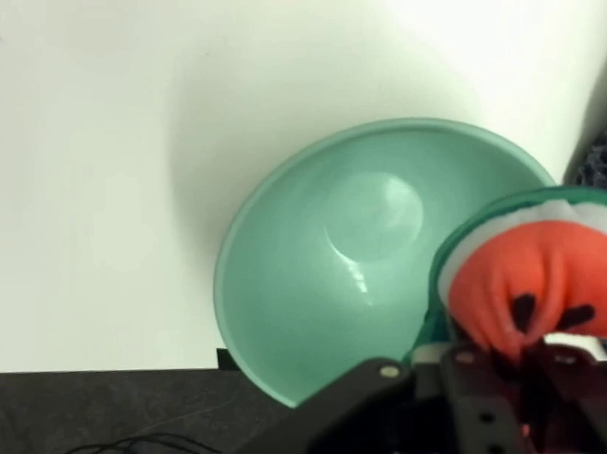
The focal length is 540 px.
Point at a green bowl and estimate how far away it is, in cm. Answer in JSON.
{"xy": [346, 220], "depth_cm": 30.8}
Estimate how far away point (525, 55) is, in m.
0.291
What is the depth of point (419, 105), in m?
0.296
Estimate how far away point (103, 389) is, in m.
1.338
